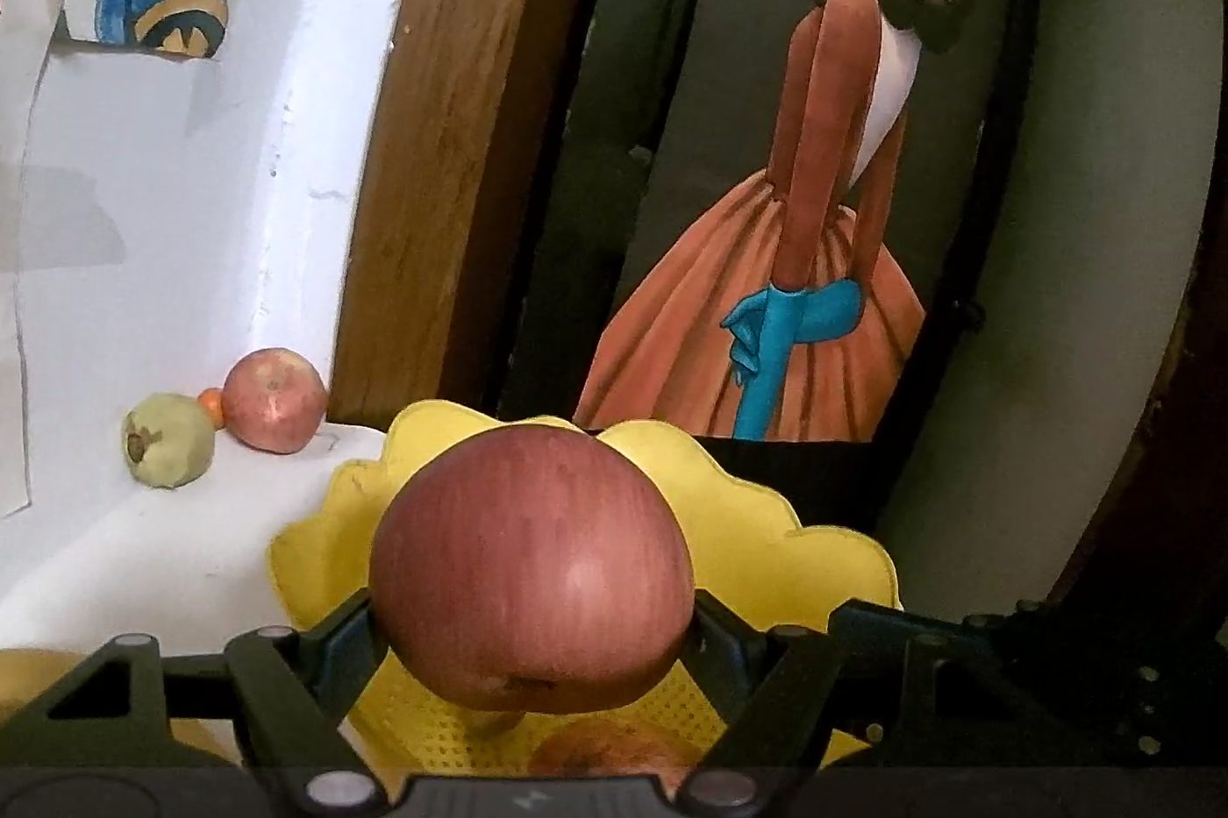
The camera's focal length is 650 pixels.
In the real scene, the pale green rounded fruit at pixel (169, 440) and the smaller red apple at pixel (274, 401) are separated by 3 inches, point to point.
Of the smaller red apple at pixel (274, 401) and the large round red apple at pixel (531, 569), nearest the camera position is the large round red apple.
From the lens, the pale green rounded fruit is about 12 inches away.
